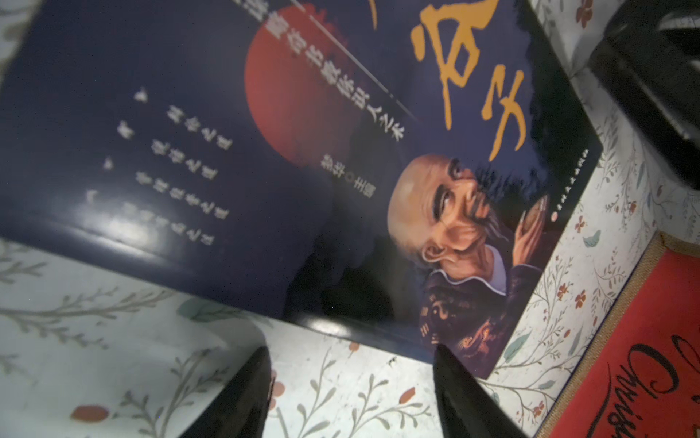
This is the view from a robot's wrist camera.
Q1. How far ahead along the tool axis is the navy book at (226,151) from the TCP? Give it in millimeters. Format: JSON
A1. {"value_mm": 5}

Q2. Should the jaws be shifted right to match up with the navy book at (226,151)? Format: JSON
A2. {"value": false}

